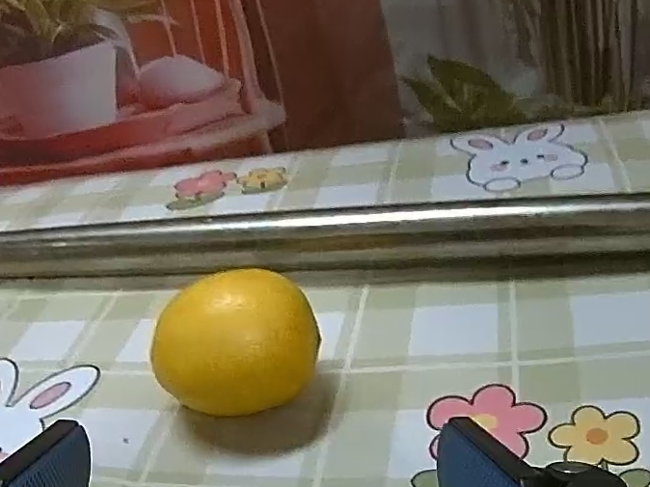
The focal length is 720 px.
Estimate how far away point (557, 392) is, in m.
0.238
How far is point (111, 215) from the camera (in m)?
0.465
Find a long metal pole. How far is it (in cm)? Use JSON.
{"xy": [540, 237], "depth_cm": 29.1}
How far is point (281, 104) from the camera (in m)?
0.682
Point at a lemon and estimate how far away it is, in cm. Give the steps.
Location: (235, 342)
Opposite edges: (151, 366), (316, 321)
Apparent size = √((316 - 151)² + (366 - 321)²) = 171 px
Physical size ≈ 6.4 cm
Distance = focal length · physical size / apparent size = 720 · 6.4 / 171 = 26.9 cm
